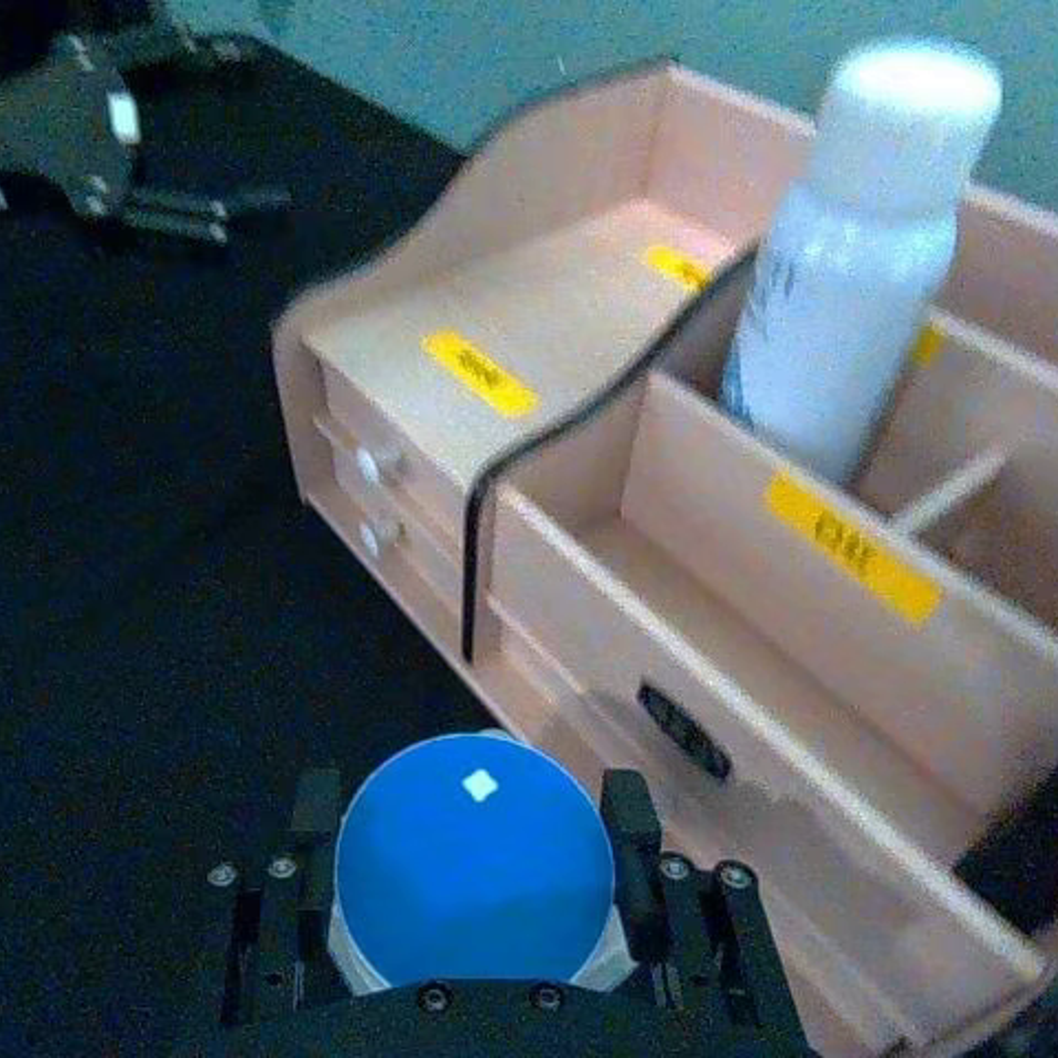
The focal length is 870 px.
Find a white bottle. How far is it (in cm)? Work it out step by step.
Location: (856, 254)
Edge pixels: (777, 214), (940, 282)
Size in pixels = √((940 - 777)² + (282 - 214)²) = 177 px
Physical size ≈ 4.1 cm
Depth = focal length · physical size / size in pixels = 870 · 4.1 / 177 = 20.2 cm
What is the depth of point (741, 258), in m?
0.254
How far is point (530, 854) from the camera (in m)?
0.149
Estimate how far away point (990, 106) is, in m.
0.181
